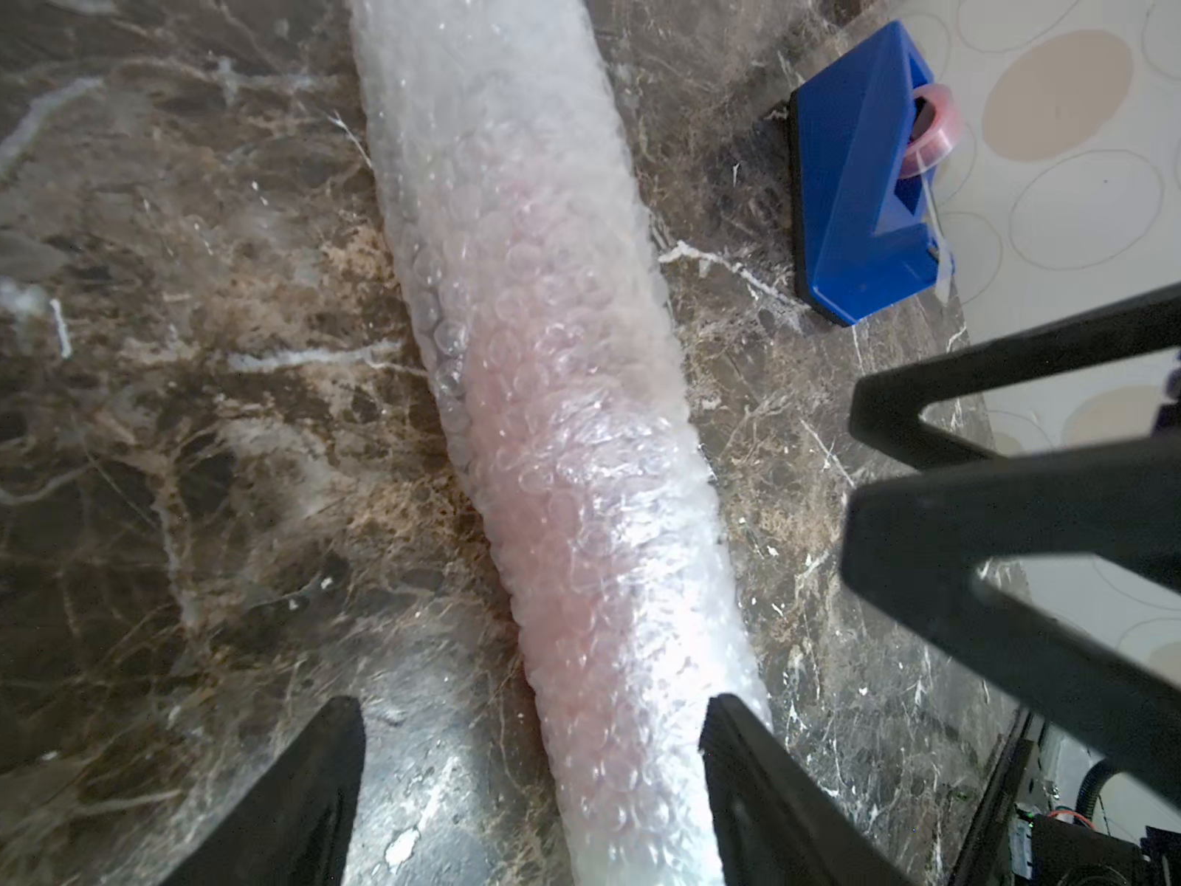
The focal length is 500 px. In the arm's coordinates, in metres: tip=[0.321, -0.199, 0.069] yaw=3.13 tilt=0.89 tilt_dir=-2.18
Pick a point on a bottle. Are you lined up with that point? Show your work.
Bottle: pixel (540, 430)
Spot straight below the gripper: (413, 672)
Offset right in the picture: about 0.012 m
Offset up in the picture: about 0.059 m
Picture right, in the arm's axes = (cos(yaw), sin(yaw)) = (cos(3.13), sin(3.13)) = (-1.000, 0.012)
Picture up, in the arm's axes = (-sin(yaw), cos(yaw)) = (-0.012, -1.000)
Move = offset right * picture right + offset up * picture up = 0.012 * (-1.000, 0.012) + 0.059 * (-0.012, -1.000) = (-0.013, -0.059) m
Goal = tip + move = (0.321, -0.199) + (-0.013, -0.059) = (0.308, -0.258) m
Length of the move = sqrt((-0.013)^2 + (-0.059)^2) = 0.060 m
Lined up (within 0.02 m)? 0.060 >= 0.02, so no
